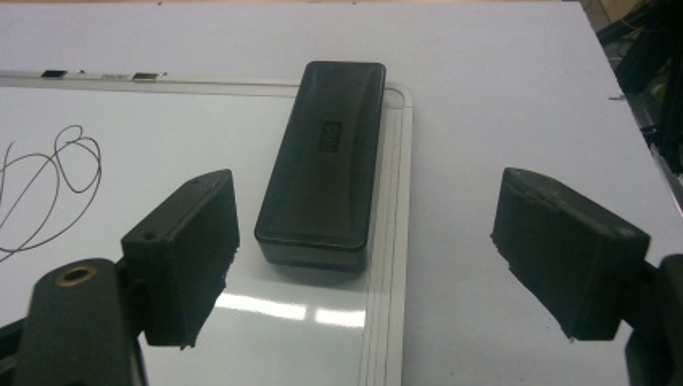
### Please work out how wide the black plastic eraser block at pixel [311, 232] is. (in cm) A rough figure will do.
It's about 5 cm across.

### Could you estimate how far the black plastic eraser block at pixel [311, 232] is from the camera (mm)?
I'd say 152 mm.

